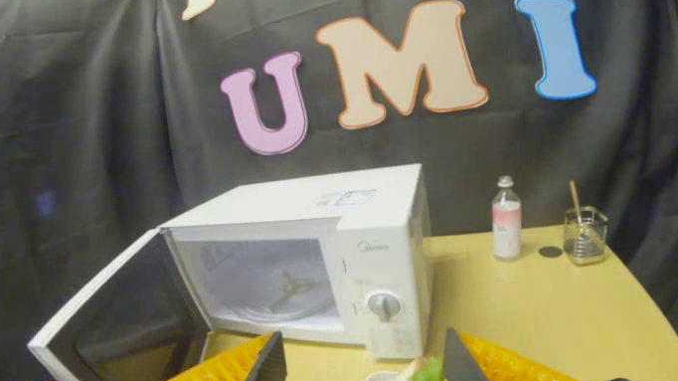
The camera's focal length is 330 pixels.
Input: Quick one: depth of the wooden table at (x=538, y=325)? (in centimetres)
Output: 38.1 centimetres
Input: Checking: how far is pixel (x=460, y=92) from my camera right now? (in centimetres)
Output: 66.6 centimetres
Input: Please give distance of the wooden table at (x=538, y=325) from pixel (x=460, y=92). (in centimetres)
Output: 56.7 centimetres
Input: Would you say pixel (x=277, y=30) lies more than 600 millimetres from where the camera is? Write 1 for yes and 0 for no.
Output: 1
